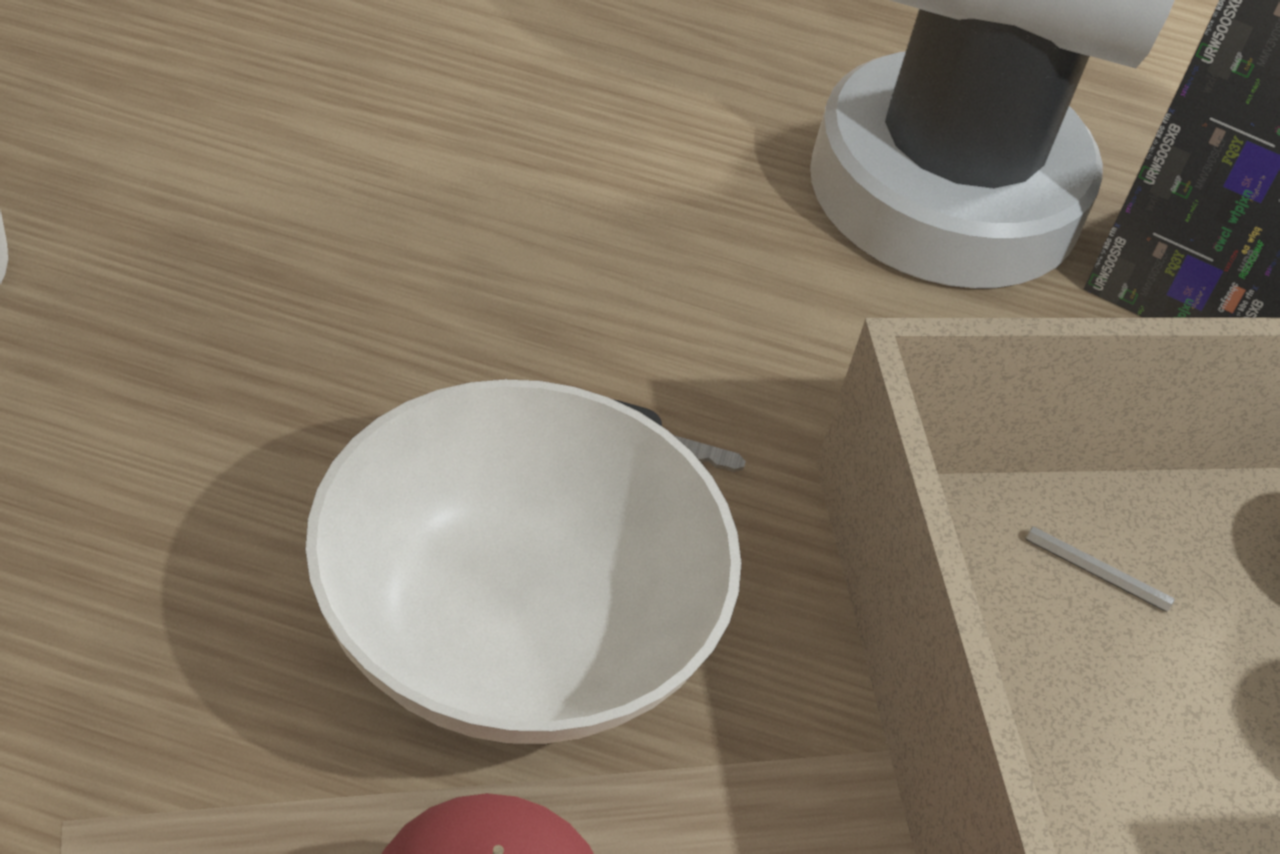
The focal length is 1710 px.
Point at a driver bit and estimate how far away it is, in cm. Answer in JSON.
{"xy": [1100, 569], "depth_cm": 58.6}
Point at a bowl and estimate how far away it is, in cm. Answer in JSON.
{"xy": [522, 560], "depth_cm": 55.9}
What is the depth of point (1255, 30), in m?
0.58
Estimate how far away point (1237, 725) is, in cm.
55.7
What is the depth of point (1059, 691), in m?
0.56
